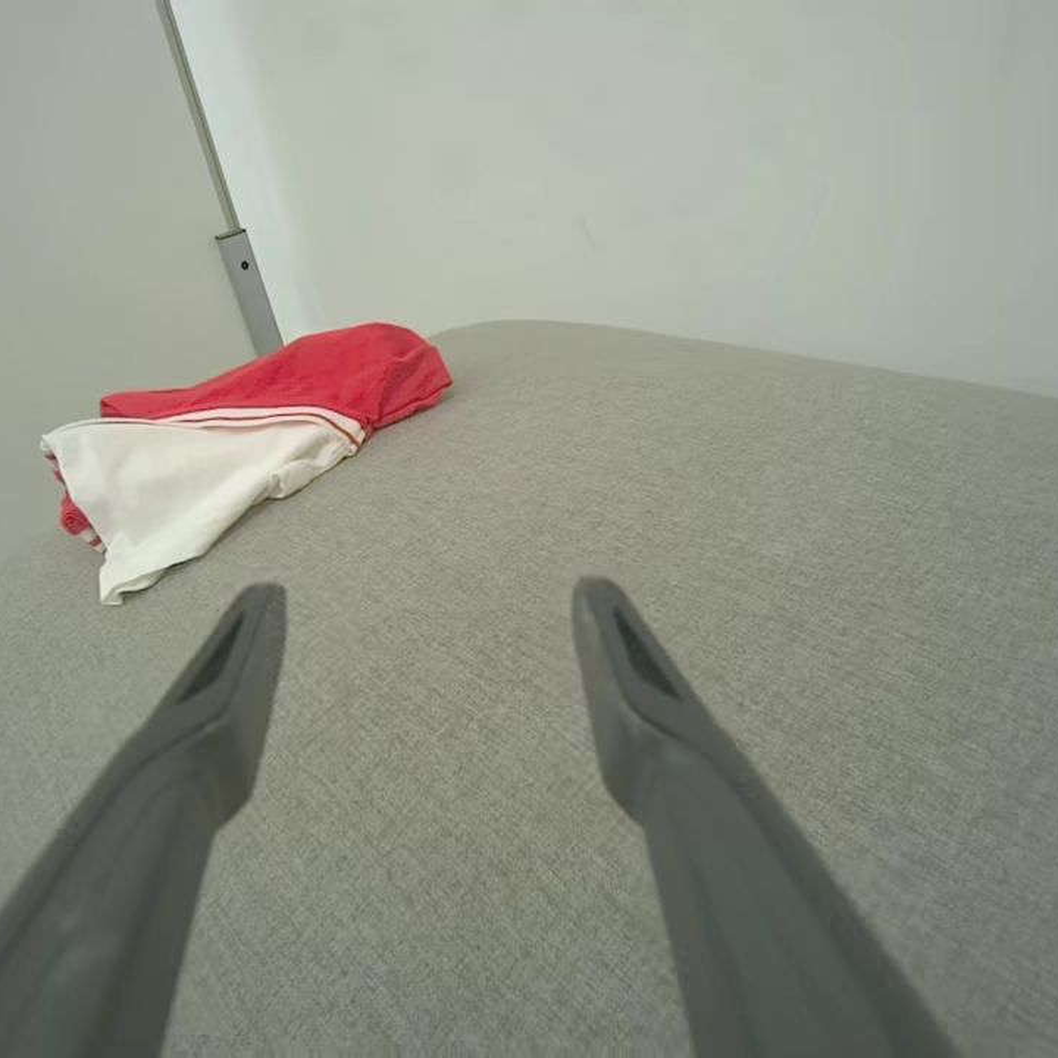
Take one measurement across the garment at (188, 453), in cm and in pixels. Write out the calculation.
Physical size ~ 20.6 cm
Edges: (65, 529), (398, 326)
Apparent size = sqrt((398 - 65)**2 + (529 - 326)**2) = 390 px
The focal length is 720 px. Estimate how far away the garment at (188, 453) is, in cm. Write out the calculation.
Distance from the camera = focal length * physical size / apparent size = 720 * 20.6 / 390 = 38.0 cm
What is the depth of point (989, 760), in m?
0.165
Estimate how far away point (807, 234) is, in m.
0.514
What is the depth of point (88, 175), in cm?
85.9
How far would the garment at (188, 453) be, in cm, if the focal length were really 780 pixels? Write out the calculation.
Distance from the camera = focal length * physical size / apparent size = 780 * 20.6 / 390 = 41.2 cm
